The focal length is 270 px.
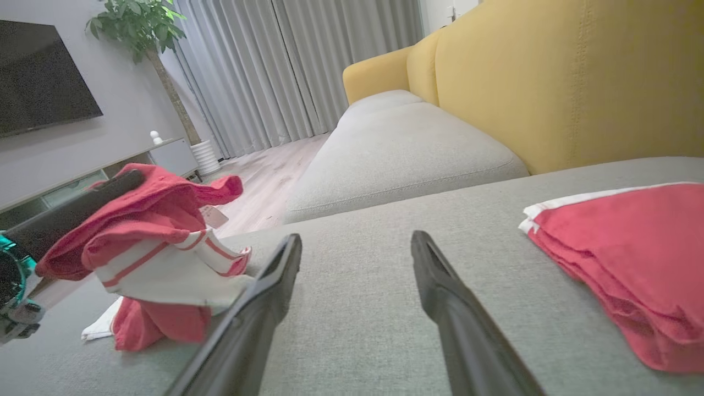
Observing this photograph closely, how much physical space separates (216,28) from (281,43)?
30.55 inches

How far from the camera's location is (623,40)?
1.230 ft

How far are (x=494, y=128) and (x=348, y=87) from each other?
7.102ft

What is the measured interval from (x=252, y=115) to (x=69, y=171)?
2041mm

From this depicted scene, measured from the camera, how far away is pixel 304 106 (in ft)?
11.324

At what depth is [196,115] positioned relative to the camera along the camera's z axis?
11.137ft

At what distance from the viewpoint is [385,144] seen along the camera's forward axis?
0.742 meters

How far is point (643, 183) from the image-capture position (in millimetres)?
297

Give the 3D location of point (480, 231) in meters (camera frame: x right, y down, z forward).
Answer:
(0.134, 0.012, 0.284)

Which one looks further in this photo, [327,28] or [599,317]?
[327,28]

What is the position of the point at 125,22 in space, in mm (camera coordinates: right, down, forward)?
(-2085, -1824, 2378)

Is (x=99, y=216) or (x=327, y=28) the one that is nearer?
(x=99, y=216)

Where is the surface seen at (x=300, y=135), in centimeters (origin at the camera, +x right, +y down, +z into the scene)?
(-69.7, -113.5, 362.3)

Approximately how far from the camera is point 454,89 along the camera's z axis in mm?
1090

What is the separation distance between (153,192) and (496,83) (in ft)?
2.525

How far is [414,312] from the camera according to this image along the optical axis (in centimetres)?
21.4

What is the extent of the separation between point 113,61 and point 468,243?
3526mm

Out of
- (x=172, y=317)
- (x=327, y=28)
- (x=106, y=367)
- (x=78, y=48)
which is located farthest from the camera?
(x=327, y=28)

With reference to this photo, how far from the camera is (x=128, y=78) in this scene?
255.8 centimetres

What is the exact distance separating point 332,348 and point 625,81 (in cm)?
57.1

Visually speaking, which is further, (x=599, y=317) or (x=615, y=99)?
(x=615, y=99)

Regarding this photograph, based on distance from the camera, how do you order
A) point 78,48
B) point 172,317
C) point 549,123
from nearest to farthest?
point 172,317 → point 549,123 → point 78,48

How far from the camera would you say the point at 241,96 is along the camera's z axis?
3426 millimetres
